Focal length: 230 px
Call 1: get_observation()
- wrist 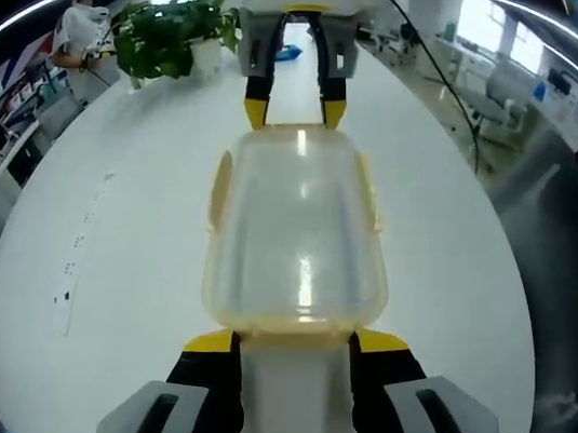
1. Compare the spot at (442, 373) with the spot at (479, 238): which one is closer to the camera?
The spot at (442, 373)
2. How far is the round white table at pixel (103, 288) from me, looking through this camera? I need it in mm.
About 188 millimeters
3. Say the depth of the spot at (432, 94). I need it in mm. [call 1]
About 2156 millimeters
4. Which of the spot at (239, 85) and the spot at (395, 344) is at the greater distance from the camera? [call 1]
The spot at (239, 85)
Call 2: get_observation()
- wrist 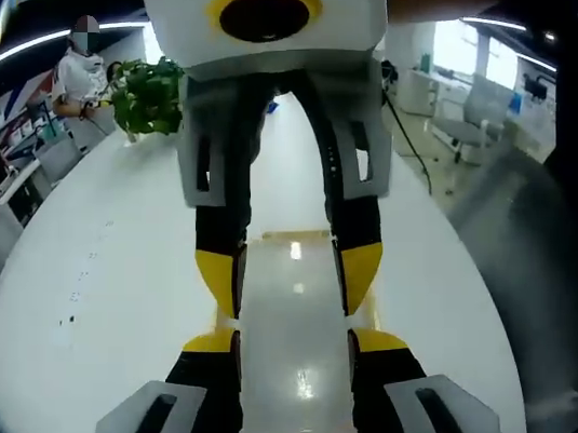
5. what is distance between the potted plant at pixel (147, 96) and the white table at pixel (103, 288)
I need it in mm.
About 459 millimeters
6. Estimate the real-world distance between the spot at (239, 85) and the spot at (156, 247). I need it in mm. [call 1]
About 401 millimeters
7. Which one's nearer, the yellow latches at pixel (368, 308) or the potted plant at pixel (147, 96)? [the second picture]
The yellow latches
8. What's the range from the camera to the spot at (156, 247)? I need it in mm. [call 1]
About 218 millimeters
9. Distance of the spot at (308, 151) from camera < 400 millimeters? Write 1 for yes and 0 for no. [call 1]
1
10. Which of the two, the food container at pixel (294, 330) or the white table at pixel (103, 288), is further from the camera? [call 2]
The white table
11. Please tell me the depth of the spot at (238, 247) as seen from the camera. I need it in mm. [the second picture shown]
About 109 millimeters
